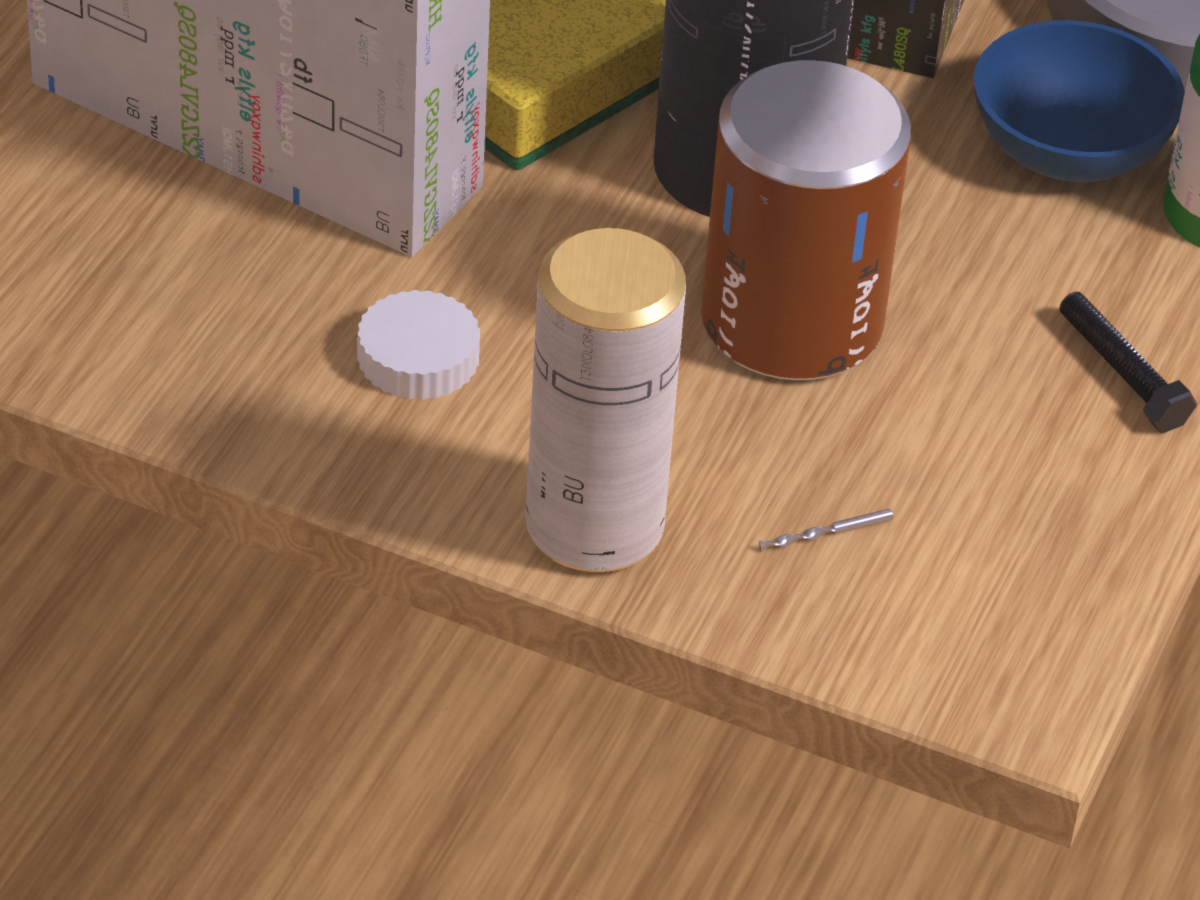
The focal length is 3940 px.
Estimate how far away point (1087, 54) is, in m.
1.690
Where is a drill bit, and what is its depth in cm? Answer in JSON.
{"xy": [833, 528], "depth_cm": 150.7}
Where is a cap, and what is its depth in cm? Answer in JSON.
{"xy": [418, 344], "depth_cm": 155.2}
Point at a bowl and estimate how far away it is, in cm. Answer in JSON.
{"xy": [1077, 99], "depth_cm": 169.1}
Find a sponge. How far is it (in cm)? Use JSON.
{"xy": [565, 70], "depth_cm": 164.0}
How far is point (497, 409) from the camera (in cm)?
154.8
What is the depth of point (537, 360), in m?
1.431
